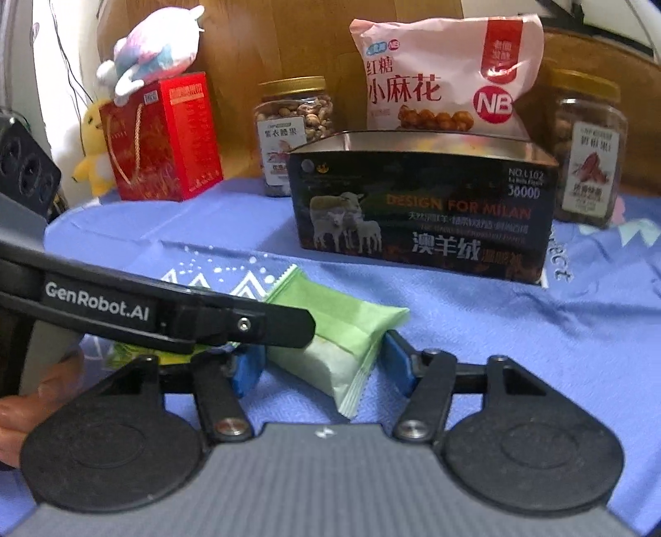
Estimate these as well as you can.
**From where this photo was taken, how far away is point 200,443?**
51 mm

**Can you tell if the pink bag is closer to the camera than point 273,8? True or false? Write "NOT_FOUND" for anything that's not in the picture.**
True

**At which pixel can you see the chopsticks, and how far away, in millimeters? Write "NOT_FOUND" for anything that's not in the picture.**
NOT_FOUND

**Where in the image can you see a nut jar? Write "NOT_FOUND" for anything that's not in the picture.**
296,124

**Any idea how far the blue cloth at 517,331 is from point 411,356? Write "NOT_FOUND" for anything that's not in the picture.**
94 mm

